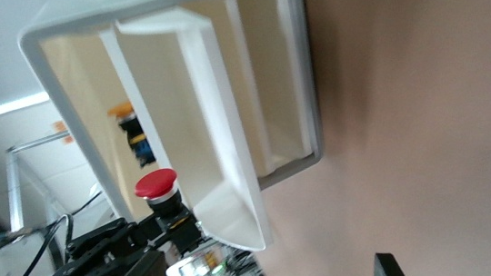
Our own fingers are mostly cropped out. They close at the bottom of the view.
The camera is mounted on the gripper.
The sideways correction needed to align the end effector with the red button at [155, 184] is 13.7cm to the left.
